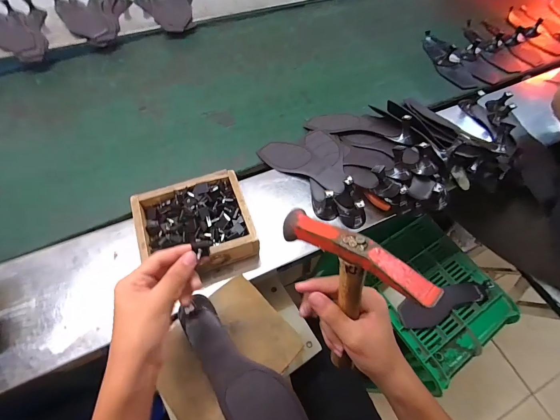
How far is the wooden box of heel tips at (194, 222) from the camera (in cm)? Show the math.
Opposite edges: (138, 251), (252, 219)
True size: about 20.3 cm
Size in the image = sqrt((252 - 138)^2 + (251 - 219)^2) = 118 px
Focal length: about 300 px
Distance = focal length * true size / size in the image = 300 * 20.3 / 118 = 51.6 cm
